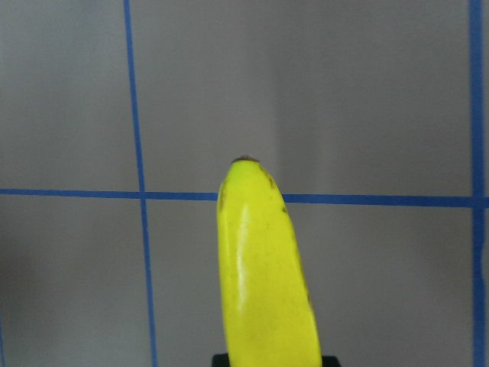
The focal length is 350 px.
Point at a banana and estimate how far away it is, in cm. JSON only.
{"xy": [270, 329], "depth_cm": 13.7}
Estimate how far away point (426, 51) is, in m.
0.323
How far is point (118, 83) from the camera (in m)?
0.494
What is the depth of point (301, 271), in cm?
15.3
